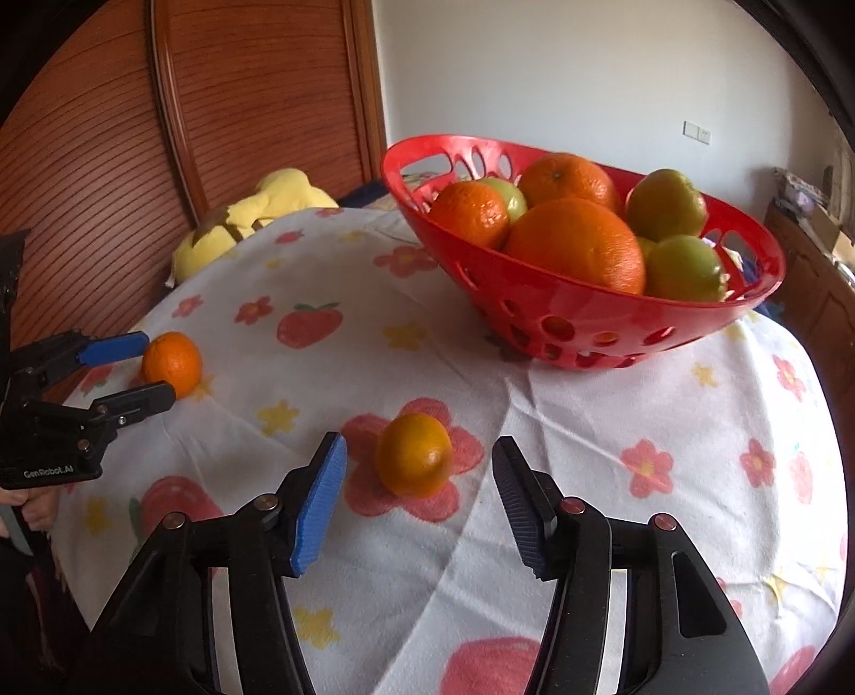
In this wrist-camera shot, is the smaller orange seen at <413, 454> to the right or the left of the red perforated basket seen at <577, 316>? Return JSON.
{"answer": "left"}
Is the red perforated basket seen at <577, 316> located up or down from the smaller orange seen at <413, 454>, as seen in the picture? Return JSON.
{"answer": "up"}
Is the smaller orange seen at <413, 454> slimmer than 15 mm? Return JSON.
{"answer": false}
